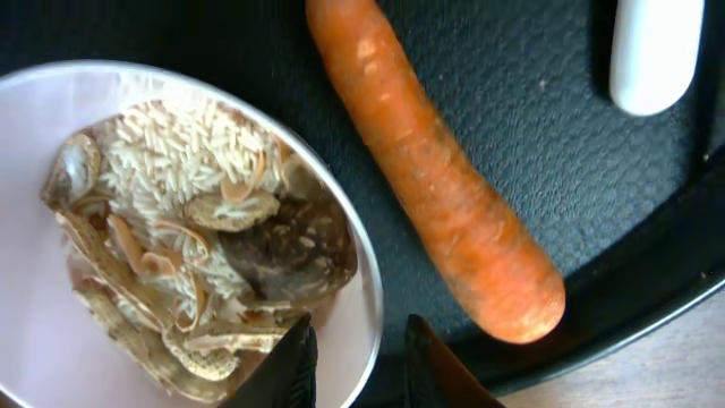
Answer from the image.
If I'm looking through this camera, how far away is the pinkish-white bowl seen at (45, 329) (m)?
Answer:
0.117m
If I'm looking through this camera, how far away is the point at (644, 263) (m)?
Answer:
0.129m
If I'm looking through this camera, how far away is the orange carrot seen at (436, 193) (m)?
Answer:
0.103m
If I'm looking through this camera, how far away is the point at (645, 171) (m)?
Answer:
0.123m
